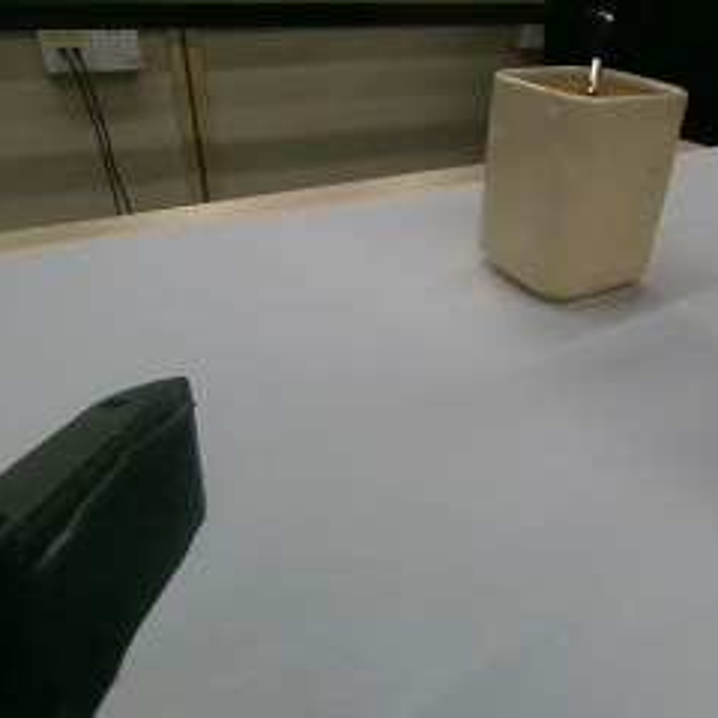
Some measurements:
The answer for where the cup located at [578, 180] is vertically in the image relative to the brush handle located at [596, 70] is down.
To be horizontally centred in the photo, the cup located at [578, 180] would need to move left.
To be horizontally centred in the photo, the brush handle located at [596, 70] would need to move left.
